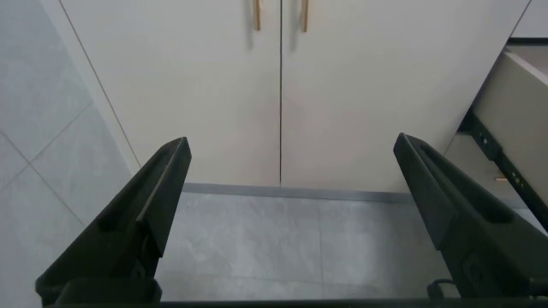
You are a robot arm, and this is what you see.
Judge whether the cabinet doors at column 286, row 85 lies more than 90 cm away from the camera.
Answer: No
Which of these two is further from the camera: the spot at pixel column 491, row 26, the spot at pixel column 271, row 259?
Answer: The spot at pixel column 271, row 259
In this picture, how far from the camera is the spot at pixel column 189, row 36?
Answer: 52 cm
